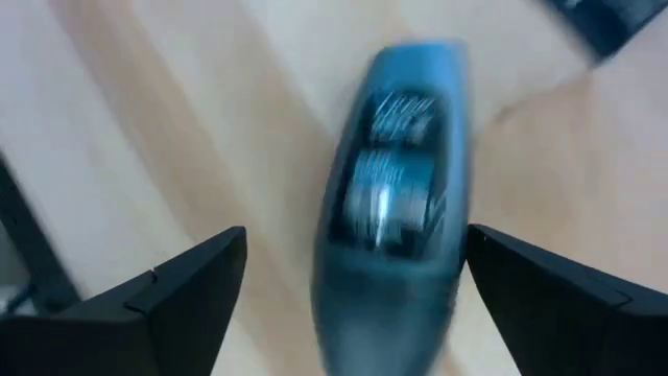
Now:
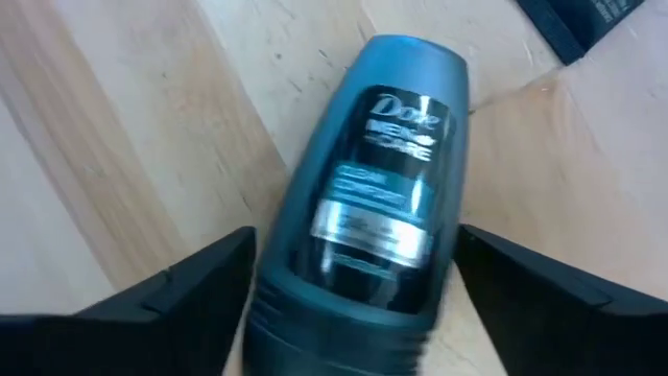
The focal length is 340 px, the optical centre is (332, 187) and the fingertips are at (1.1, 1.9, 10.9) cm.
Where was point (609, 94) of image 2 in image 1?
[639, 88]
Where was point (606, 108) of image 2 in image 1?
[637, 100]
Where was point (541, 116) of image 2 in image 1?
[573, 112]
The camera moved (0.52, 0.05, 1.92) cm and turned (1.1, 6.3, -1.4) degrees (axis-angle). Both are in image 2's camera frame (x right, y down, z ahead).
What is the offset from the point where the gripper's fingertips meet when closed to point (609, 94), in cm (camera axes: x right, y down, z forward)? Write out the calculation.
In image 1: (639, 88)
Lens distortion: small
Without the rotation = (639, 88) rotated by (-1.1, -6.3, 1.4) degrees = (578, 110)
Parallax in x = 578 − 609 = -31 px
Pixels from centre = 578 − 332 = 246 px
Depth = (focal length × move right − pixels from centre × move ahead) ÷ parallax = (340 × 0.52 − 246 × 1.92) ÷ (-31) = (176.8 − 472.32) ÷ (-31) = -295.52 ÷ (-31) = 9.5 cm
Right of the camera = (x − centre x) × depth ÷ focal length = (609 − 332) × 9.5 ÷ 340 = 7.7 cm
Down from the camera = (y − centre y) × depth ÷ focal length = (94 − 187) × 9.5 ÷ 340 = -2.6 cm
Offset = (right, down, depth) − fingertips = (7.7, -2.6, 9.5) − (1.1, 1.9, 10.9) = (6.6, -4.5, -1.4) cm
Would the fingertips close on that exact spot? no
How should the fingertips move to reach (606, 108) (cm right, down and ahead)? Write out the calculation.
In image 1: (637, 100)
Lens distortion: small
Without the rotation = (637, 100) rotated by (-1.1, -6.3, 1.4) degrees = (576, 120)
Parallax in x = 576 − 606 = -30 px
Pixels from centre = 576 − 332 = 244 px
Depth = (focal length × move right − pixels from centre × move ahead) ÷ parallax = (340 × 0.52 − 244 × 1.92) ÷ (-30) = (176.8 − 468.48) ÷ (-30) = -291.68 ÷ (-30) = 9.7 cm
Right of the camera ≈ 8.0 cm
Down from the camera ≈ -2.3 cm
Offset = (right, down, depth) − fingertips = (8.0, -2.3, 9.7) − (1.1, 1.9, 10.9) = (6.9, -4.2, -1.2) cm
Would the fingertips close on that exact spot? no
